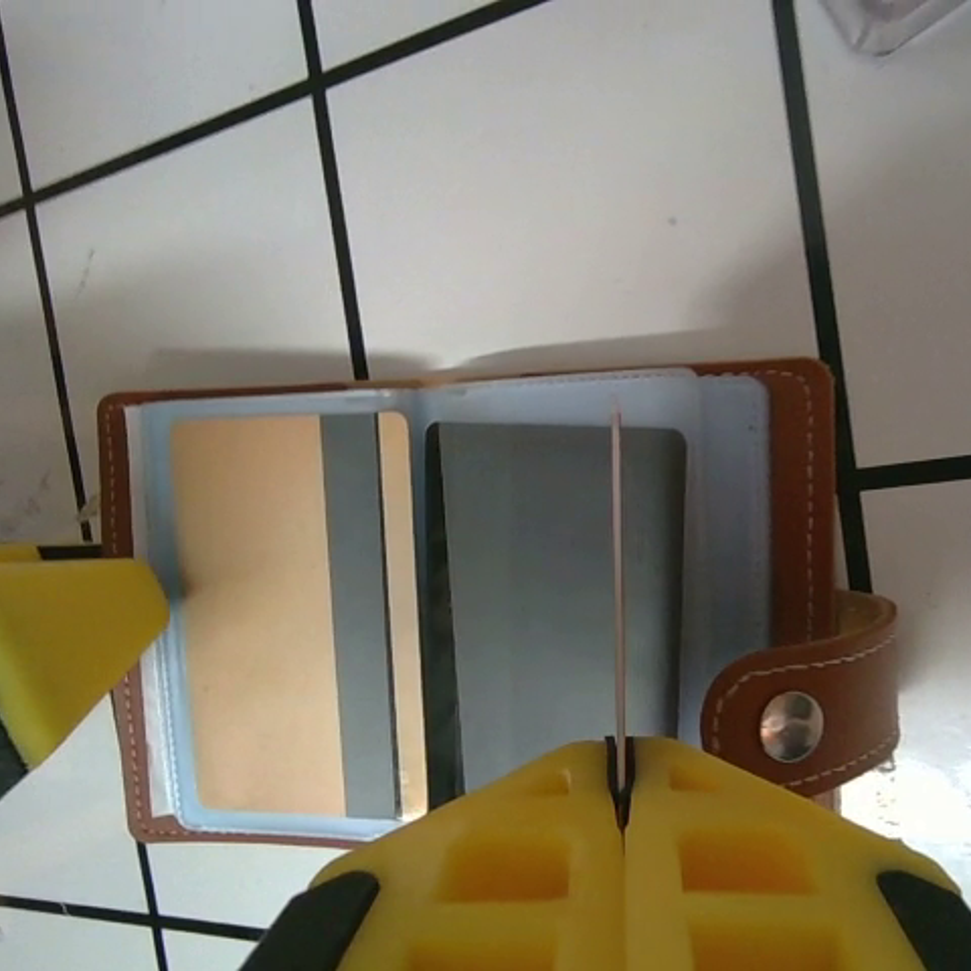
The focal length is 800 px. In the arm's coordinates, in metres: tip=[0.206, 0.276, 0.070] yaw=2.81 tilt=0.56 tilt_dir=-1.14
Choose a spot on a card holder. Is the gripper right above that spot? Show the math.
Card holder: pixel (800, 435)
Where the gripper would land: (737, 668)
Offset right in the picture ~ 0.010 m
Offset up in the picture ~ 0.041 m
Picture right, in the arm's axes = (cos(yaw), sin(yaw)) = (cos(2.81), sin(2.81)) = (-0.946, 0.326)
Picture up, in the arm's axes = (-sin(yaw), cos(yaw)) = (-0.326, -0.946)
Move = offset right * picture right + offset up * picture up = 0.010 * (-0.946, 0.326) + 0.041 * (-0.326, -0.946) = (-0.023, -0.036) m
Target = tip + move = (0.206, 0.276) + (-0.023, -0.036) = (0.183, 0.240) m
Distance to move = sqrt((-0.023)**2 + (-0.036)**2) = 0.043 m
Lined up (within 0.02 m)? 0.043 >= 0.02, so no
